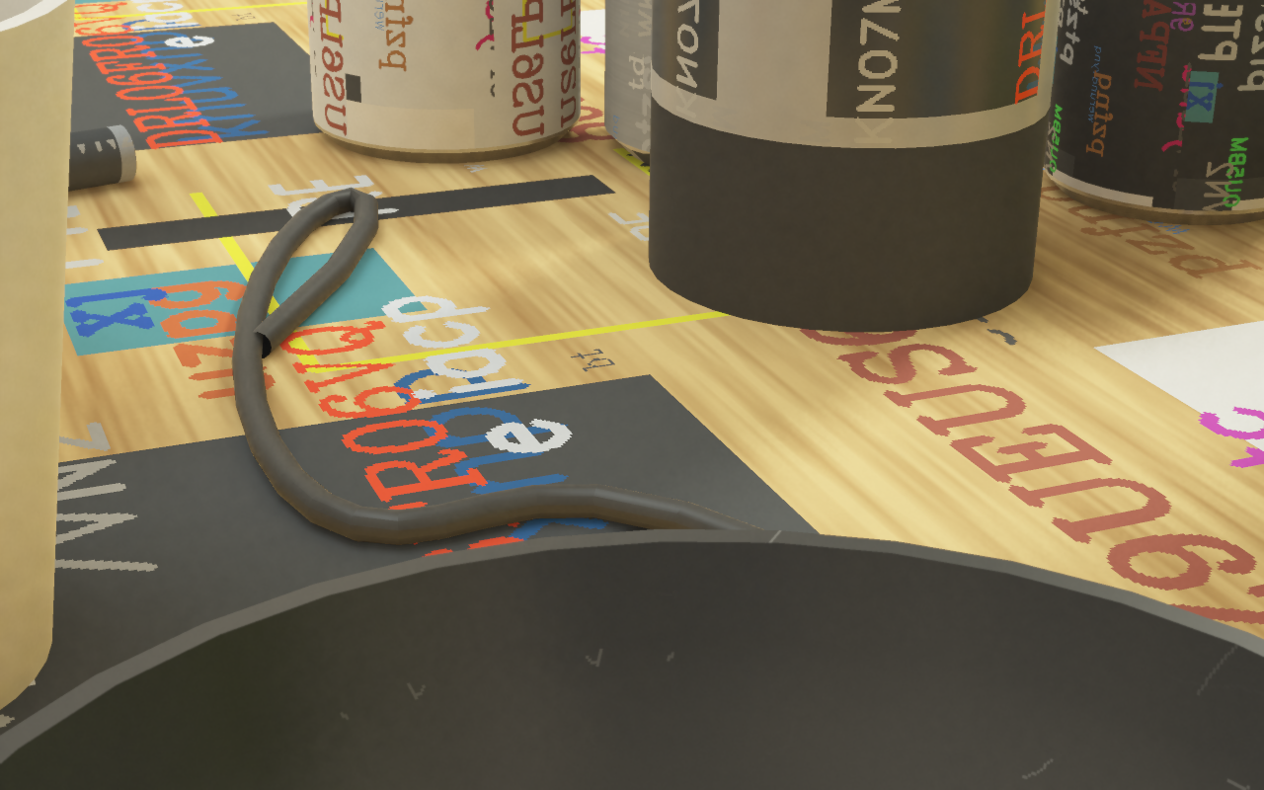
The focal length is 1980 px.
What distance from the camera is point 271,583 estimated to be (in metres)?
0.313

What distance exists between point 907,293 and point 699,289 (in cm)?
4.5

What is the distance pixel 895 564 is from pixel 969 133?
0.669 ft

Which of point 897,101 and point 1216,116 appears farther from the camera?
point 1216,116

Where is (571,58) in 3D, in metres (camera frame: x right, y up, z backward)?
(-0.016, 0.091, -0.533)

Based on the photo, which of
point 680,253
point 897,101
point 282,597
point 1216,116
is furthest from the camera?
point 1216,116

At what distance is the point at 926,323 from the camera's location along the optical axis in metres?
0.417

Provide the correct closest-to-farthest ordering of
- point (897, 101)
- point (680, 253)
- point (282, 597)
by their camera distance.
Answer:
point (282, 597) < point (897, 101) < point (680, 253)

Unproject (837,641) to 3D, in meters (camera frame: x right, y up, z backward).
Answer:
(0.023, -0.027, -0.219)

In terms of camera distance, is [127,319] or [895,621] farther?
[127,319]

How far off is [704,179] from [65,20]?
7.34 inches

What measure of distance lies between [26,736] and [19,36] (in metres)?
0.097

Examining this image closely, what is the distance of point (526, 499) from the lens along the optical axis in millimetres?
331

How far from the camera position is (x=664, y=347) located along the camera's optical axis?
40.7 cm

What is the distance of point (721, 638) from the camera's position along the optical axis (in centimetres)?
22.0

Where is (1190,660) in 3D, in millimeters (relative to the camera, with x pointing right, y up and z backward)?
(57, -27, -203)

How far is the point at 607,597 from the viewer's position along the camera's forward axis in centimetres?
21.9

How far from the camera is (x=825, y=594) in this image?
21.9 centimetres

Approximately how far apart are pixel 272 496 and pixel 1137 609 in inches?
6.99

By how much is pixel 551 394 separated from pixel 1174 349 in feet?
0.429

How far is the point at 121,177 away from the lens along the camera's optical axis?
50.0 centimetres

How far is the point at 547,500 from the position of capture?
0.332 m

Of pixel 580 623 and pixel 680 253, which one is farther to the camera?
pixel 680 253
